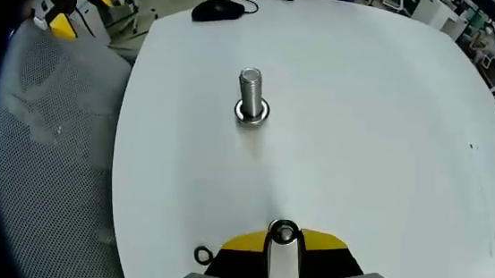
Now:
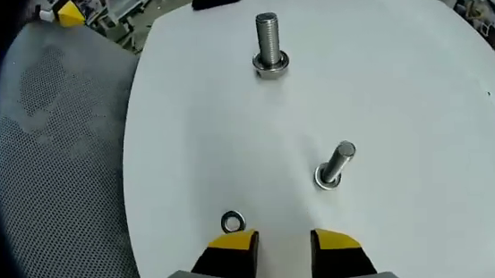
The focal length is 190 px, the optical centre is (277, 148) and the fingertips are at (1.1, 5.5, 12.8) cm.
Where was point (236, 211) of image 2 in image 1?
[206, 246]
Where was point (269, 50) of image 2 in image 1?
[251, 104]
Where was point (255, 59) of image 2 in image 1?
[237, 108]
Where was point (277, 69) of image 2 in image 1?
[257, 121]
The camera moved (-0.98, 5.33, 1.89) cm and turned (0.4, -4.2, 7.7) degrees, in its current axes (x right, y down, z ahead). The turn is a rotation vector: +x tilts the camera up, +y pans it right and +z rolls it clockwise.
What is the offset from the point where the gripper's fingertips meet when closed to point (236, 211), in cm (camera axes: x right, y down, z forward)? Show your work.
In image 1: (206, 246)
Lens distortion: too large to triangulate
Depth by eye ~ 13.5 cm
Right of the camera ~ -3.1 cm
Down from the camera ~ 4.8 cm
From the fingertips = (right, down, depth) - fingertips = (-3.1, 4.8, 13.5) - (1.1, 5.5, 12.8) = (-4.2, -0.7, 0.7) cm
Is that point where the fingertips would close? maybe
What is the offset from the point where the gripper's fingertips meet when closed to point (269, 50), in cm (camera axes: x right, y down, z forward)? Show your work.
In image 1: (251, 104)
Lens distortion: too large to triangulate
Depth by eye ~ 15.9 cm
Right of the camera ~ -0.7 cm
Down from the camera ~ -9.1 cm
From the fingertips = (right, down, depth) - fingertips = (-0.7, -9.1, 15.9) - (1.1, 5.5, 12.8) = (-1.8, -14.6, 3.1) cm
Is that point where the fingertips would close? no
